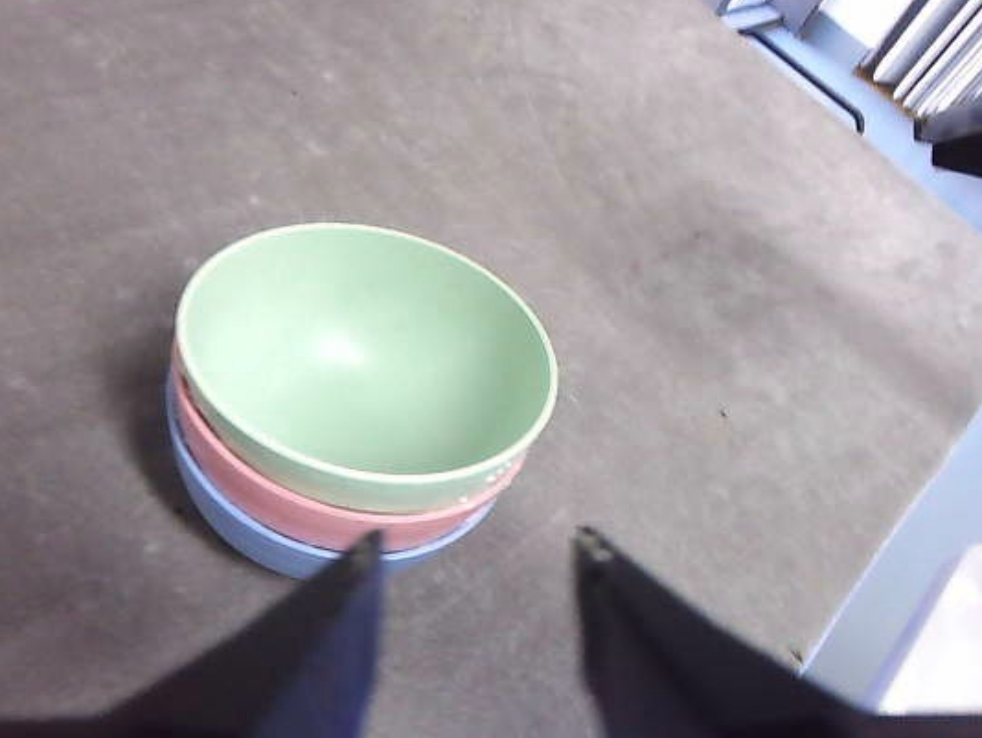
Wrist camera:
**Question:** If you stood where the camera is, facing the same way, which way, right or left, would you turn your head to look straight at the blue bowl seen at (296, 560)?
**Answer:** left

**Question:** Which way, left or right, should you tell someone standing behind the camera and facing the same way to turn so the blue bowl seen at (296, 560) is straight ahead?
**Answer:** left

